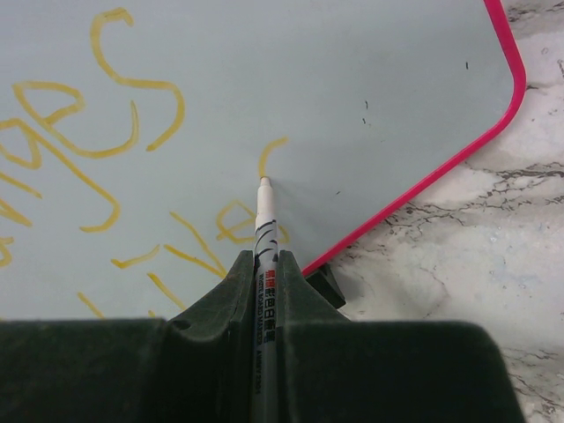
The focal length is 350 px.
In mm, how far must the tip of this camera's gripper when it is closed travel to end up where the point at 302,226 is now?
53

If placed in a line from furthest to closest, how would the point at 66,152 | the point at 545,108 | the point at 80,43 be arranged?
the point at 545,108, the point at 66,152, the point at 80,43

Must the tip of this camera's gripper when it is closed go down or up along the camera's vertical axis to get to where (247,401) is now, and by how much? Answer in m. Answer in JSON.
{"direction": "down", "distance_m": 0.033}

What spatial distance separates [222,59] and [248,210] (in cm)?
7.7

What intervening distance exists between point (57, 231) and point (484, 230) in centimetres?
23.6

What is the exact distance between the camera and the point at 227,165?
0.176m

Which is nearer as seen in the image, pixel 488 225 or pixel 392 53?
pixel 392 53

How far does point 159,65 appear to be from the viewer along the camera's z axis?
0.150m

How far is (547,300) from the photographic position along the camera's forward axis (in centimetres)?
18.0

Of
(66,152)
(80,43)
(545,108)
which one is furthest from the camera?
(545,108)

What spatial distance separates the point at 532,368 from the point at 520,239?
6.8 centimetres

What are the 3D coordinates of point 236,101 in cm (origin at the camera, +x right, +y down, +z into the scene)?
(-2.2, -5.2, 16.0)

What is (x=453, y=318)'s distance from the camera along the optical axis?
0.199 meters

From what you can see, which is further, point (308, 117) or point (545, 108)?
point (545, 108)

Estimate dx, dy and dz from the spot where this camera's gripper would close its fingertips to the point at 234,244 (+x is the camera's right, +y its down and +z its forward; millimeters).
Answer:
(-23, -1, 54)

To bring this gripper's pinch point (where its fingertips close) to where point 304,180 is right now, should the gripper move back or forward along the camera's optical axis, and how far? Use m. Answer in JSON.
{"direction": "forward", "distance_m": 0.033}

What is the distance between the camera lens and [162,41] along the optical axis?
14.7 centimetres

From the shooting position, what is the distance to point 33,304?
0.679 ft

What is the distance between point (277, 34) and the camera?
14.6 cm

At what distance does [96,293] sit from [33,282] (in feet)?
0.113

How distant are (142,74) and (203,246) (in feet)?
0.315

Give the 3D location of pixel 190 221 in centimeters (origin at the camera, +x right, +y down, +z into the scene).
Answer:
(-5.2, 0.5, 19.2)

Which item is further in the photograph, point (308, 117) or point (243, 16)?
point (308, 117)

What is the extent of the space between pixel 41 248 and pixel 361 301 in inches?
7.51

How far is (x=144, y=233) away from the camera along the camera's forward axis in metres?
0.192

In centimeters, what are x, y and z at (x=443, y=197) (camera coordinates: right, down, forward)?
(9.6, -0.9, 20.8)

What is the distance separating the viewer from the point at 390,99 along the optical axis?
161 millimetres
